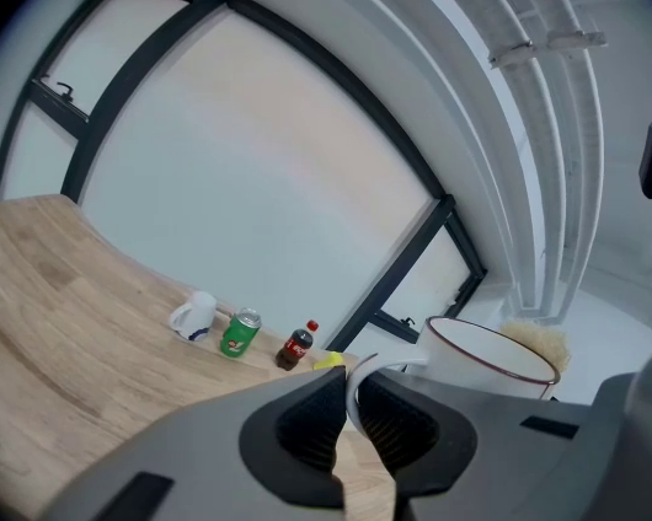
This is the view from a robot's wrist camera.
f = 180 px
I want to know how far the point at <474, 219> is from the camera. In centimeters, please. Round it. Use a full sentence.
The z-distance from the camera to the point at <474, 219> is 97 centimeters.
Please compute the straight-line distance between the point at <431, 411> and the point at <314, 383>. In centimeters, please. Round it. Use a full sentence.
The direct distance between the point at <431, 411> and the point at <314, 383> works out to 5 centimeters.
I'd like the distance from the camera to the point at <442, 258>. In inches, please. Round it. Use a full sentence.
The point at <442, 258> sits 47 inches from the camera.
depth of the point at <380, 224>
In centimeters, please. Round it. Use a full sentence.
The distance from the camera to the point at <380, 224> is 100 centimeters.
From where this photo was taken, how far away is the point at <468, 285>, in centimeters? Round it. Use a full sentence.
Relative to the camera, the point at <468, 285> sits at a depth of 134 centimeters.
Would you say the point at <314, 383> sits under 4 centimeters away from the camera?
nope
